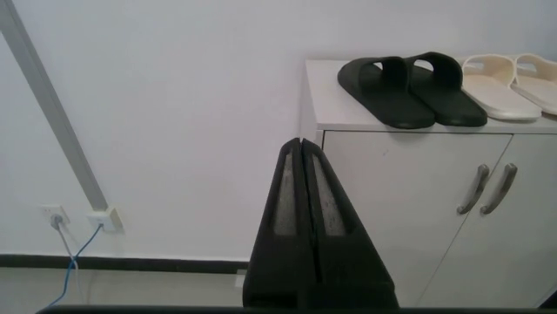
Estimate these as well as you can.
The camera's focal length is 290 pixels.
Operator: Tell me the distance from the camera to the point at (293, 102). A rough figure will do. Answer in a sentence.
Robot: The point at (293, 102) is at a depth of 0.59 meters.
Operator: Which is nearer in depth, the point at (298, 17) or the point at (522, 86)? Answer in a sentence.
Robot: The point at (298, 17) and the point at (522, 86) differ in depth, and the closer of them is the point at (522, 86).
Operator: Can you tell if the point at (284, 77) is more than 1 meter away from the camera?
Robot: no
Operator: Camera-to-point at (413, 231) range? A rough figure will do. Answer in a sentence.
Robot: Relative to the camera, the point at (413, 231) sits at a depth of 0.43 meters.
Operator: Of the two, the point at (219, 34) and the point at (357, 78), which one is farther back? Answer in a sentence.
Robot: Checking the point at (219, 34) against the point at (357, 78), the farther from the camera turns out to be the point at (219, 34).
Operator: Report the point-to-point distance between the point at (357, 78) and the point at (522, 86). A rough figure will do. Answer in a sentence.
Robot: Measured point to point, the point at (357, 78) and the point at (522, 86) are 0.24 meters apart.
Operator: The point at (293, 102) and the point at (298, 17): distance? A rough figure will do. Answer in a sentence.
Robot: The straight-line distance between the point at (293, 102) and the point at (298, 17) is 0.16 meters.
